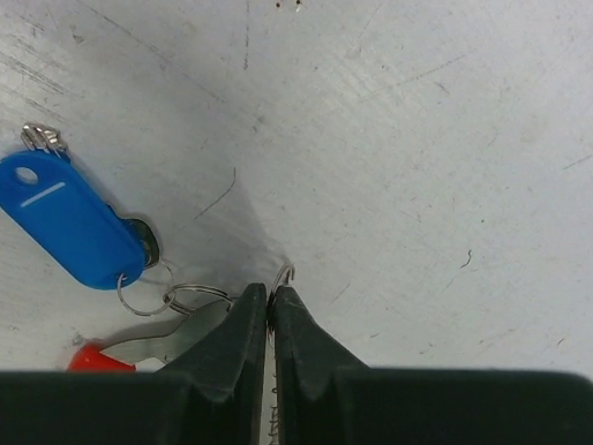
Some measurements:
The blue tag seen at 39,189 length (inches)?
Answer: 1.9 in
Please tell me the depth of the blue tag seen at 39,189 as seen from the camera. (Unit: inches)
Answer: 4.6 in
